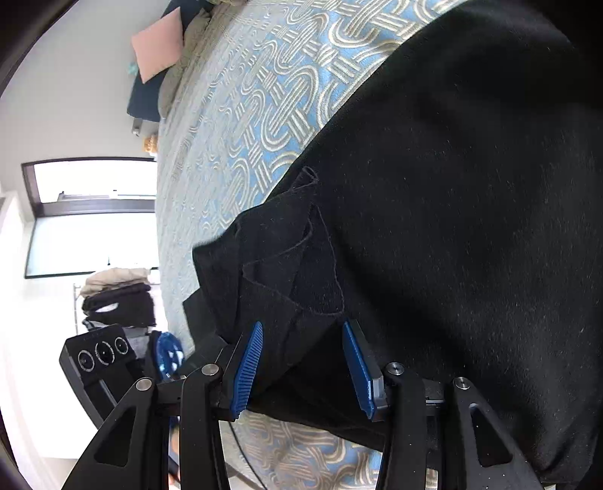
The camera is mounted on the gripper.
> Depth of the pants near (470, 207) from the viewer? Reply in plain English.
From where the picture was taken, the pants near (470, 207) is about 3.3 in away.
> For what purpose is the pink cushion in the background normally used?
It is normally used to provide comfort and support when a person sits or reclines.
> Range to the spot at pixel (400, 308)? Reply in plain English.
In this image, the depth of the spot at pixel (400, 308) is roughly 4.3 in.
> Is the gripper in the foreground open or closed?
The gripper is open.
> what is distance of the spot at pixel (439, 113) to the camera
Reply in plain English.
Measured from the camera, the spot at pixel (439, 113) is 3.4 in away.
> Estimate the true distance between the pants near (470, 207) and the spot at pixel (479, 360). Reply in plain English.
The Euclidean distance from the pants near (470, 207) to the spot at pixel (479, 360) measures 2.8 in.
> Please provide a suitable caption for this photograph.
A robotic gripper with blue fingertips is positioned at a black cloth item lying on a blue and cream patterned cover.
